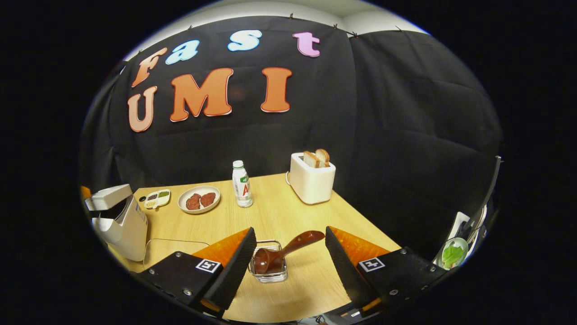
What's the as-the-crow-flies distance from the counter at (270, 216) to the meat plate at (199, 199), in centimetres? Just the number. 33.4
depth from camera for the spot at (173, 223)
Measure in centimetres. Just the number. 36.4
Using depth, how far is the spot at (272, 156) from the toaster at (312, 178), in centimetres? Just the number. 42.7
